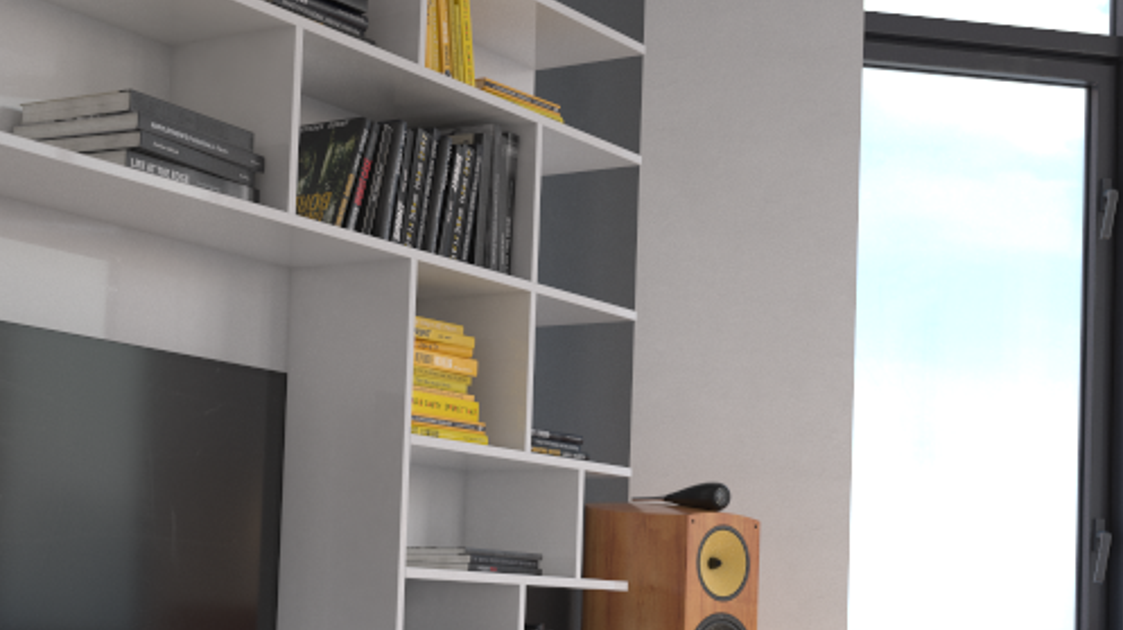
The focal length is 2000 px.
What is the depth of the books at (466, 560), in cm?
414.1
